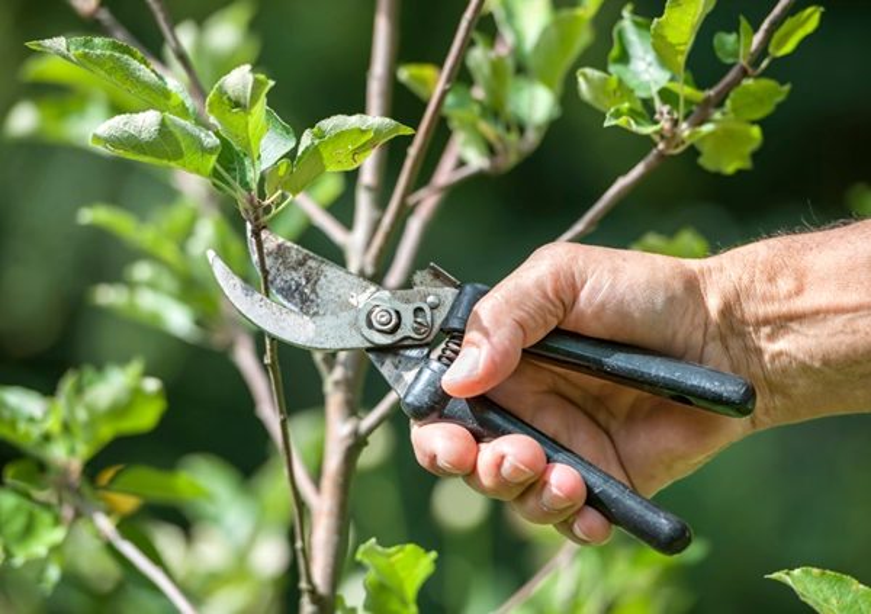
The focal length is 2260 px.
The pruning shears @ x=436, y=343 and the green leaf @ x=121, y=70: which is further from the camera?
[A] the pruning shears [B] the green leaf
-> A
Give me the direct distance from the black rubber grip @ x=593, y=475 to the spot at x=558, y=277.
[A] 0.079 m [B] 0.038 m
-> A
What's the camera depth reading for the metal blade @ x=289, y=318?
[A] 0.557 m [B] 0.827 m
-> B
Camera distance of the black rubber grip @ x=593, y=475?
[A] 0.831 m [B] 0.429 m
-> A
what depth is the spot at x=558, y=277 at
[A] 0.353 m [B] 0.551 m [C] 0.226 m [D] 0.861 m
-> D
Please report the distance between the lens and the spot at x=189, y=246.
[A] 3.936 m [B] 1.634 m [C] 1.052 m [D] 2.536 m
-> C
Looking at this photo, would you say the spot at x=610, y=267 is nearer to the camera than the spot at x=73, y=127?
[A] No [B] Yes
-> B
Checking: how far is the pruning shears @ x=436, y=343 from the green leaf @ x=121, y=70?
[A] 0.306 m [B] 0.496 m [C] 0.189 m [D] 0.117 m
-> C
